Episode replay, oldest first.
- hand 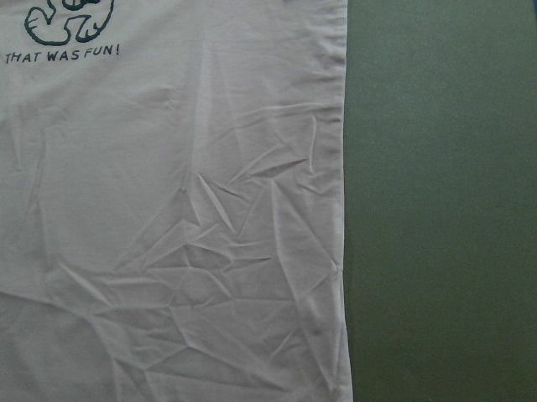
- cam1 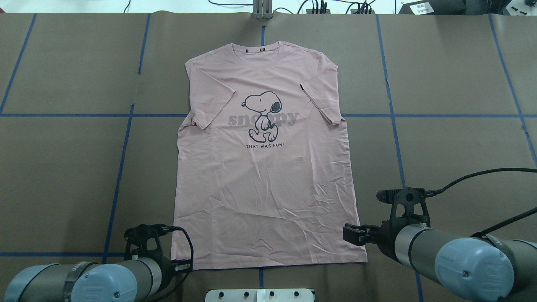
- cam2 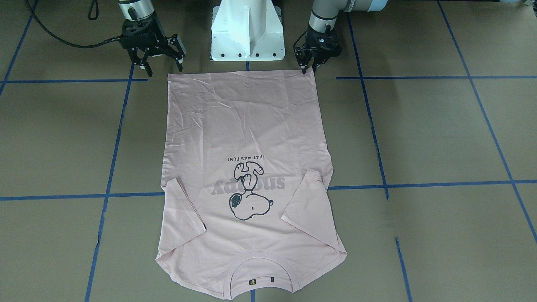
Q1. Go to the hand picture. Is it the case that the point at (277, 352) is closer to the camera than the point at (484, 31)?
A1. yes

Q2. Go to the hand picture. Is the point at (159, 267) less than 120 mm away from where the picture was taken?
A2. no

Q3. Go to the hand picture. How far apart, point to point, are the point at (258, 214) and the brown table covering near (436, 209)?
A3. 119 mm

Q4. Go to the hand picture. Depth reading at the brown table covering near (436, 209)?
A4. 255 mm

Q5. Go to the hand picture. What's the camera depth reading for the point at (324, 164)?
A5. 275 mm

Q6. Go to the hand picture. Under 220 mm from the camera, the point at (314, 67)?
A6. no

